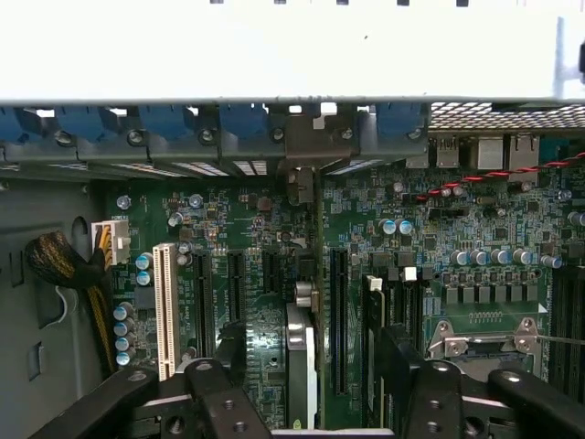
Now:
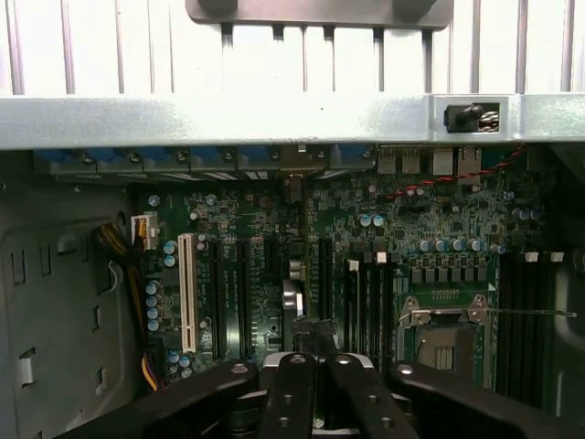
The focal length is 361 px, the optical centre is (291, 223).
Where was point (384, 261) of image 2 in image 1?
[414, 278]
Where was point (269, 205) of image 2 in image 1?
[268, 207]
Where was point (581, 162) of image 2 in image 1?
out of view
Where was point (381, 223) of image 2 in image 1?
[409, 230]
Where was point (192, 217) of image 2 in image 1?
[171, 222]
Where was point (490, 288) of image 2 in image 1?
[540, 310]
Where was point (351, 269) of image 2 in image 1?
[372, 288]
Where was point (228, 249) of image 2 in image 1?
[217, 262]
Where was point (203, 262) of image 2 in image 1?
[186, 279]
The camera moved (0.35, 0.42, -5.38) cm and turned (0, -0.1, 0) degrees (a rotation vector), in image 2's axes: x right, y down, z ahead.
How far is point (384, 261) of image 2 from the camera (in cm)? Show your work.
Match in image 1: (414, 278)
Lens distortion: small
With the camera's turn undone = (414, 278) rotated by (0, 0.1, 0) degrees = (415, 278)
Shift in x = 415 − 384 = 31 px
Pixels from centre = 415 − 291 = 124 px
Depth = (focal length × move right − pixels from centre × move ahead) / shift = (361 × 0.35 − 124 × (-5.38)) / 31 = (126.35 − (-667.12)) / 31 = 793.47 / 31 = 25.6 cm
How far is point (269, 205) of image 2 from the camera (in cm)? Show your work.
Match in image 1: (268, 207)
Lens distortion: small
With the camera's turn undone = (268, 207) rotated by (0, 0.1, 0) degrees = (269, 207)
Shift in y = 207 − 205 = 2 px, too small to triangulate
Depth ≈ 26.8 cm
